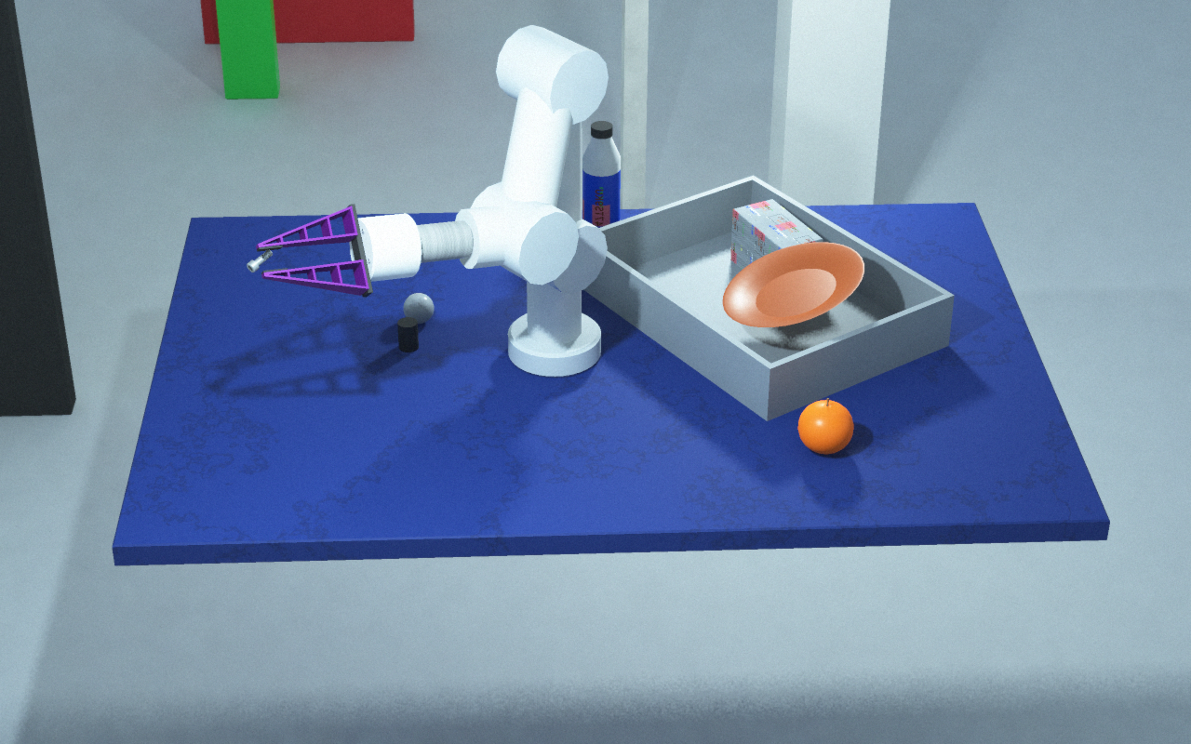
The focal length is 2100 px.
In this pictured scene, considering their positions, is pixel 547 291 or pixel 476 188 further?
pixel 476 188

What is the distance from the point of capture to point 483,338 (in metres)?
2.687

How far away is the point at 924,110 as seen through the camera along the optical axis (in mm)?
4811

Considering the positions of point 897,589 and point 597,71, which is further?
point 897,589

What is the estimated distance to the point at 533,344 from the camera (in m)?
2.610

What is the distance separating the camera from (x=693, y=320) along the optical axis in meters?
2.594

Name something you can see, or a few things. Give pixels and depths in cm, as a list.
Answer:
- plate (793, 285): 266.4 cm
- bottle (601, 177): 286.4 cm

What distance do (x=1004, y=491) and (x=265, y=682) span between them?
1.251 meters

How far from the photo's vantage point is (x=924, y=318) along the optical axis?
103.24 inches

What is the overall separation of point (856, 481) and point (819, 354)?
0.184 metres

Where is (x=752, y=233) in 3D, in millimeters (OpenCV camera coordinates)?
(208, -183, 2779)

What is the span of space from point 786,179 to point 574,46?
5.656ft

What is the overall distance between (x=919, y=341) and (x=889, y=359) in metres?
0.052

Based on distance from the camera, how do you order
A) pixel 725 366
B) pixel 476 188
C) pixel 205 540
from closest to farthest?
pixel 205 540
pixel 725 366
pixel 476 188

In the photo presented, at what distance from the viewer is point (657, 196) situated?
444.9 cm

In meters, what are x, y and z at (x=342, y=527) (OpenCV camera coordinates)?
(-0.283, 0.175, 2.347)

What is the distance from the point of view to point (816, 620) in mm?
3264

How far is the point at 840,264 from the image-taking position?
2654 mm
